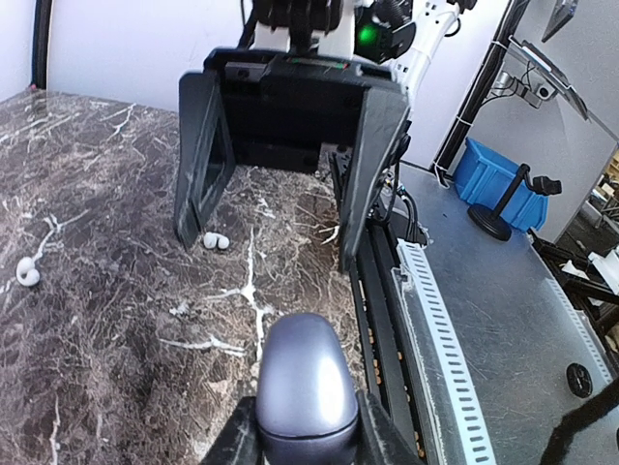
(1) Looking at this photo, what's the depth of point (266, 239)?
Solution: Roughly 0.381 meters.
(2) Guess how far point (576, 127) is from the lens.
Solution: It's about 0.848 meters away.
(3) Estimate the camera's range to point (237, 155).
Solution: About 0.188 meters.
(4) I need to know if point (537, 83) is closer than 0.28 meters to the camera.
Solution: no
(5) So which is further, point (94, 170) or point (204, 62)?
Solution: My answer is point (94, 170).
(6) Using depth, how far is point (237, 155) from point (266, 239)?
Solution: 0.200 meters or so.
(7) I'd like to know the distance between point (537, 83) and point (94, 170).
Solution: I get 0.987 meters.
